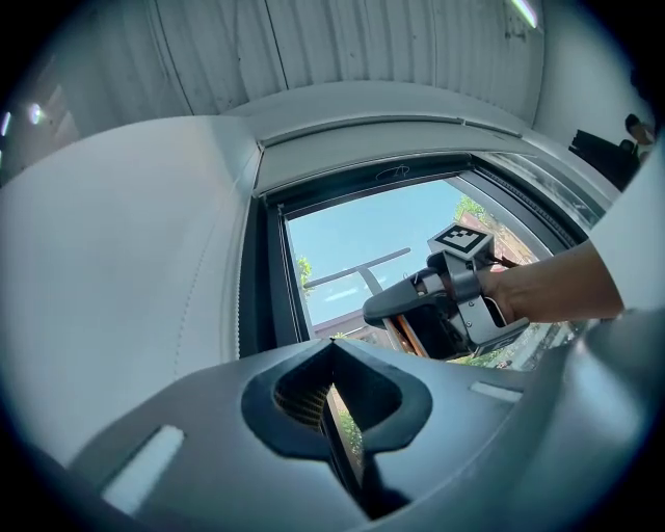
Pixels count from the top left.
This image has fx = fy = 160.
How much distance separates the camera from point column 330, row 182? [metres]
Approximately 0.401 metres.
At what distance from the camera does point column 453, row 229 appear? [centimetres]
Approximately 17.0 centimetres.
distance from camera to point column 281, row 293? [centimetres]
Approximately 22.3 centimetres.
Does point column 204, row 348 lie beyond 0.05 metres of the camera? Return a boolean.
True
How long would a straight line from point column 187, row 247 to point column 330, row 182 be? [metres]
Approximately 0.371 metres.
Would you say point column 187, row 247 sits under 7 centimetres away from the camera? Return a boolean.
False
